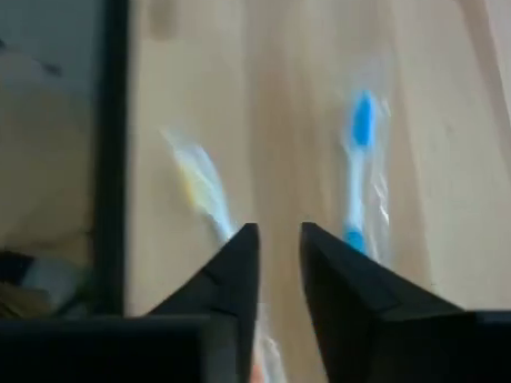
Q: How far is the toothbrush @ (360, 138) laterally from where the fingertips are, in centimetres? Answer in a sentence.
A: Measured sideways from the fingers, the position of the toothbrush @ (360, 138) is 4.1 cm right.
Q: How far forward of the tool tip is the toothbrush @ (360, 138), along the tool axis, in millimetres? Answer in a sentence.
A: Projected onto the approach axis, the distance from the fingertips to the toothbrush @ (360, 138) comes to 73 mm.
